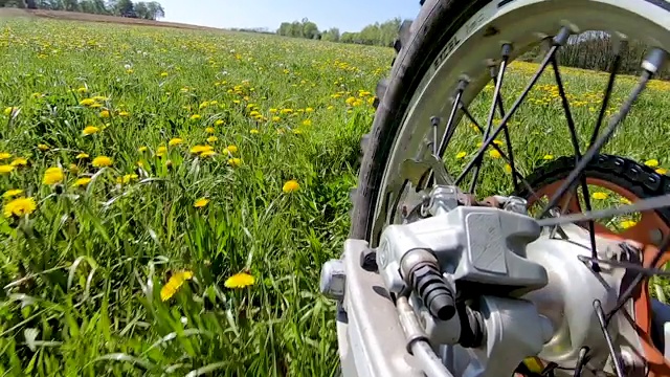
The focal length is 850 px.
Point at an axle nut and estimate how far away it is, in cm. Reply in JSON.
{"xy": [333, 280], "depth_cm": 65.7}
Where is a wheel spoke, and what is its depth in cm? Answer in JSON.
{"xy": [577, 149], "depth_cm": 67.5}
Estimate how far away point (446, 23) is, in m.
0.743
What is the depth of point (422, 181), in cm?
75.4
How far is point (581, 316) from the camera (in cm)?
61.8
